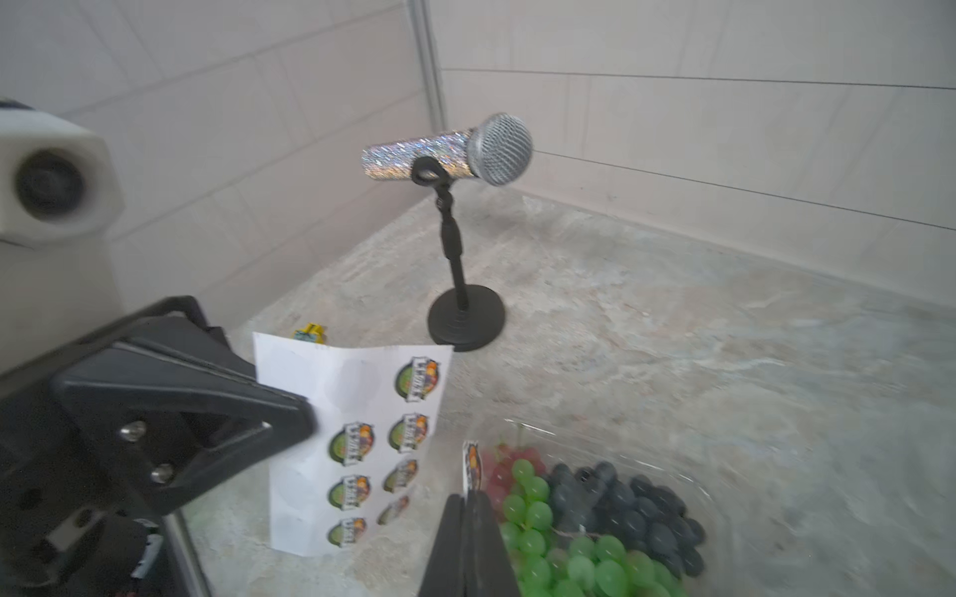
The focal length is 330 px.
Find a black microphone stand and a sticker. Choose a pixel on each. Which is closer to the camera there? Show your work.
Black microphone stand: at (466, 314), depth ≈ 47.6 cm
Sticker: at (416, 380), depth ≈ 14.5 cm
Comparison: 14.5 < 47.6
Closer: sticker
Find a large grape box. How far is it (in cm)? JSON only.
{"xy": [572, 448], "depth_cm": 35.0}
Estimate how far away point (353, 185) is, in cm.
68.5
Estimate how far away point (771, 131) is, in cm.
41.2
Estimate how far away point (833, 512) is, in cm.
28.3
